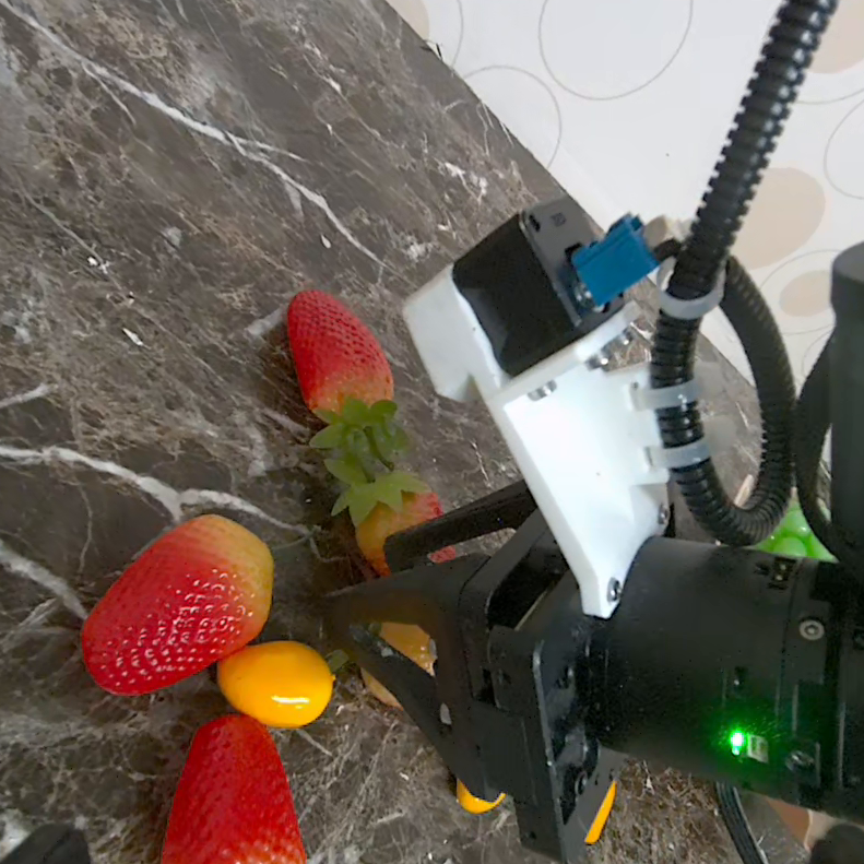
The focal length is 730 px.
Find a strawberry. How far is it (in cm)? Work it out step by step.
Position in the image: (182, 610)
Edge pixels: (145, 550), (209, 665)
Span in pixels = √((209 − 145)² + (665 − 550)²) = 132 px
Physical span ≈ 3.7 cm
Distance = focal length × physical span / span in pixels = 730 × 3.7 / 132 = 20.5 cm
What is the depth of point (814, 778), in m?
0.164
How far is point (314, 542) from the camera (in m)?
0.289
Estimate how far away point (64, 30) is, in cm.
28.5
